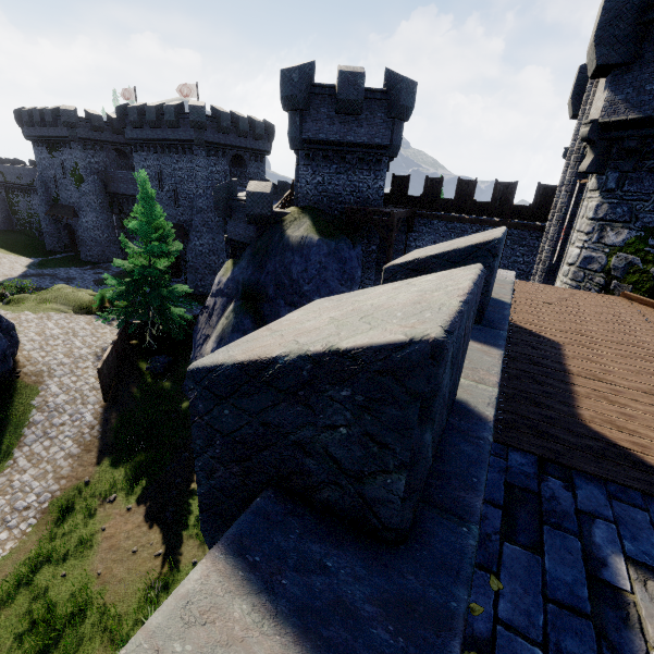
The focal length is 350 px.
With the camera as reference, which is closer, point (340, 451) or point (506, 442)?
point (340, 451)

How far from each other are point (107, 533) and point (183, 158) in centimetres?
3175

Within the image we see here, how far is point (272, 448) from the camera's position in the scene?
1653 mm

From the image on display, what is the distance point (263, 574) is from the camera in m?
1.36

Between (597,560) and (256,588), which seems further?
(597,560)

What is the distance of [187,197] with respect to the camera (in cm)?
3453

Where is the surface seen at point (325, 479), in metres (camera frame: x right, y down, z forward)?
(0.00, 0.67, 1.55)

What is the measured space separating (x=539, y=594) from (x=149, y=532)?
47.5 feet

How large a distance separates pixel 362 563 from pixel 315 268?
55.6ft

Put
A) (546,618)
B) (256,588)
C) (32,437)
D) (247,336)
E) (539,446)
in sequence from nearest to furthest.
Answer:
1. (256,588)
2. (247,336)
3. (546,618)
4. (539,446)
5. (32,437)

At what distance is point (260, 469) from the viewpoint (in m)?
1.75

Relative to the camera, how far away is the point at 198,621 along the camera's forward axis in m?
1.21

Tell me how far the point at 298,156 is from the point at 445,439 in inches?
801

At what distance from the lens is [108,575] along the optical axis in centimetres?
1166

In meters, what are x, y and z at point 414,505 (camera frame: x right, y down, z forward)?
(0.36, 0.73, 1.45)

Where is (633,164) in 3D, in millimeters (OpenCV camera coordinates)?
(8278, -4388, 9189)

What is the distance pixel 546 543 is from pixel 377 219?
687 inches

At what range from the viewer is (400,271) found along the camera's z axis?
4.17 metres

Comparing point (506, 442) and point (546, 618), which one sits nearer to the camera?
point (546, 618)

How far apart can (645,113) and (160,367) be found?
2414 cm

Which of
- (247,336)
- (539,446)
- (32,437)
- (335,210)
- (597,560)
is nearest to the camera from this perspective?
(247,336)

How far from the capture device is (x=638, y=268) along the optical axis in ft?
30.9

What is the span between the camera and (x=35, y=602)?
35.6 feet
